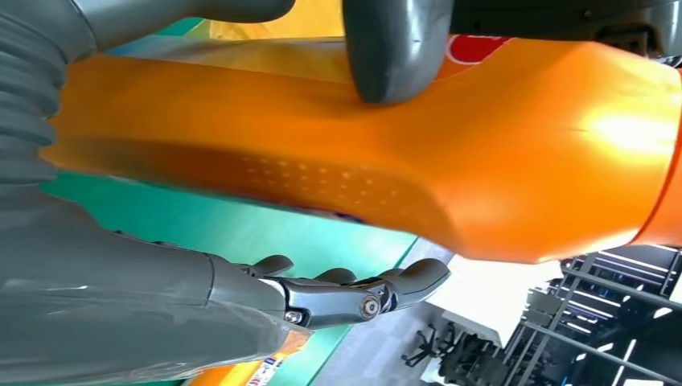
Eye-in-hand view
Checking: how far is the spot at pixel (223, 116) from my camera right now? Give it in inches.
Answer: The camera is 4.8 in from the spot at pixel (223, 116).
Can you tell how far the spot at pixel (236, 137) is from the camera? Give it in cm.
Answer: The camera is 12.0 cm from the spot at pixel (236, 137).
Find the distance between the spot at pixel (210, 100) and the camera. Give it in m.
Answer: Estimated at 0.124 m.
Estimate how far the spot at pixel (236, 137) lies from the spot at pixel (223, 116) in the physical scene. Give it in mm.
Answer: About 9 mm.
